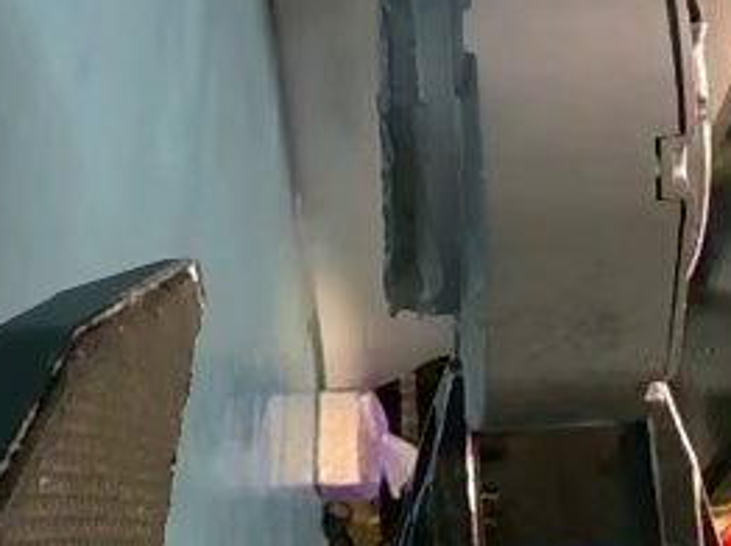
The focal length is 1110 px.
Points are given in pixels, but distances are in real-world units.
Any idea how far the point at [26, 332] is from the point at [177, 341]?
approximately 0.024 m
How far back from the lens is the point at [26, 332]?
approximately 0.085 m
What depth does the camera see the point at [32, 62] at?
approximately 0.259 m
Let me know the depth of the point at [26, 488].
approximately 0.071 m
